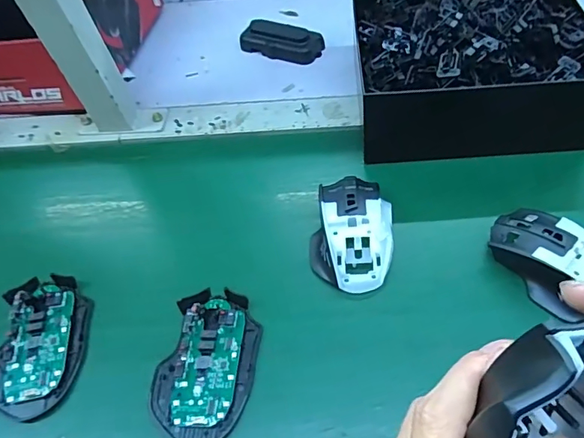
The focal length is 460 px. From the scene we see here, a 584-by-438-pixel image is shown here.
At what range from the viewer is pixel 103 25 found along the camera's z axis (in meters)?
0.560

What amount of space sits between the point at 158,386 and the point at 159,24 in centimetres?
51.1

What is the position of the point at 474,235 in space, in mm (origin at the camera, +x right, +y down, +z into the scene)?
(161, 15, 392)

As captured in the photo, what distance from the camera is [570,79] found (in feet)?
1.300

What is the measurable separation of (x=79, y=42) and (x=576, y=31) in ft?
1.527

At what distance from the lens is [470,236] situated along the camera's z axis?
0.393m

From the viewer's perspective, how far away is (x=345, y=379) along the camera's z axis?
0.356m

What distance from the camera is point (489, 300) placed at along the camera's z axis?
36.8 centimetres

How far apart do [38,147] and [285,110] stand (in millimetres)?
273

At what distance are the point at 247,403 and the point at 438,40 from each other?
35.3cm

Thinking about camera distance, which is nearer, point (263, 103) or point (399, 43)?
point (399, 43)

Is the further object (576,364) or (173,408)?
(173,408)

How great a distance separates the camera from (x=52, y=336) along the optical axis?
38.9 cm

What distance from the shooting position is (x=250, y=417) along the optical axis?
0.338 meters

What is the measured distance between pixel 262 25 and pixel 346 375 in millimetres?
451

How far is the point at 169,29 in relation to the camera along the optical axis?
66.2 centimetres

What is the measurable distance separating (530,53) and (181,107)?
0.382 meters

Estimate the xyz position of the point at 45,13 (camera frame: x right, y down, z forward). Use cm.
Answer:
(-21.2, -17.7, 42.1)

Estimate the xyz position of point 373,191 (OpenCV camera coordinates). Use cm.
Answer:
(7.5, -2.5, 41.6)

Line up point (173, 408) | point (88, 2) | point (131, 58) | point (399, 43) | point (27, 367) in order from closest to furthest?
point (173, 408), point (27, 367), point (399, 43), point (88, 2), point (131, 58)

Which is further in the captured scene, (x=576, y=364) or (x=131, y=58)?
(x=131, y=58)

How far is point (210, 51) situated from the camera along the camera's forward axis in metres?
0.623

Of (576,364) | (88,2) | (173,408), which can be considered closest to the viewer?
(576,364)
